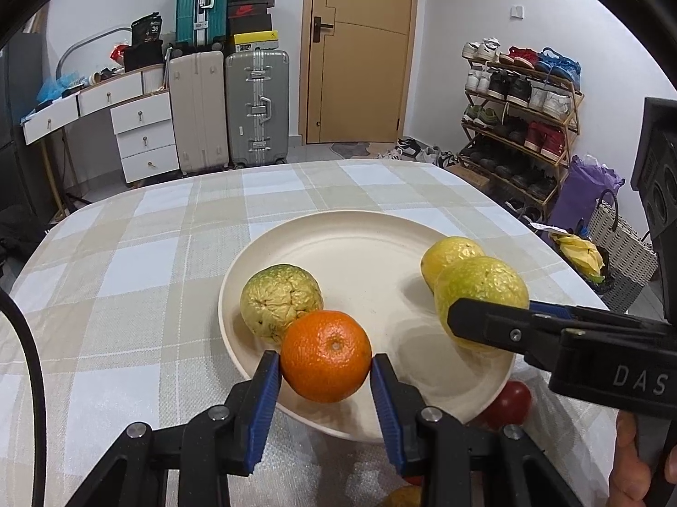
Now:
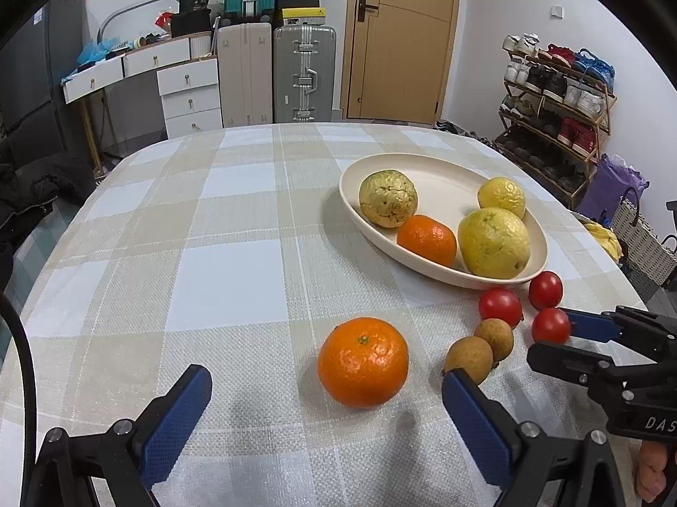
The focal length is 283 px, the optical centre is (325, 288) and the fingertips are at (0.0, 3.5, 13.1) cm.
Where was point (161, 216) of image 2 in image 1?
[62, 321]
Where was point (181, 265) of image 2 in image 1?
[72, 395]
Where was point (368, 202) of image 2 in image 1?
[245, 318]
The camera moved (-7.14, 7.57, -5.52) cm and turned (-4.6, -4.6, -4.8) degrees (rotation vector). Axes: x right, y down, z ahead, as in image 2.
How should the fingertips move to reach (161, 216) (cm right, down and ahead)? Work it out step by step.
In image 1: (62, 321)
Lens distortion: too large to triangulate
Depth ≈ 26.8 cm
Right of the camera ≈ -18.2 cm
Down from the camera ≈ -8.0 cm
Offset = (right, down, depth) - fingertips = (-18.2, -8.0, 26.8) - (0.0, 3.5, 13.1) = (-18.2, -11.5, 13.7) cm
Is that point where the fingertips would close? no
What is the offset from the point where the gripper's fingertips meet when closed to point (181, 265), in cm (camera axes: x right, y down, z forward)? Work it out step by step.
In image 1: (72, 395)
Lens distortion: too large to triangulate
Depth ≈ 21.9 cm
Right of the camera ≈ -12.4 cm
Down from the camera ≈ -1.9 cm
Offset = (right, down, depth) - fingertips = (-12.4, -1.9, 21.9) - (0.0, 3.5, 13.1) = (-12.4, -5.4, 8.8) cm
Is that point where the fingertips would close? no
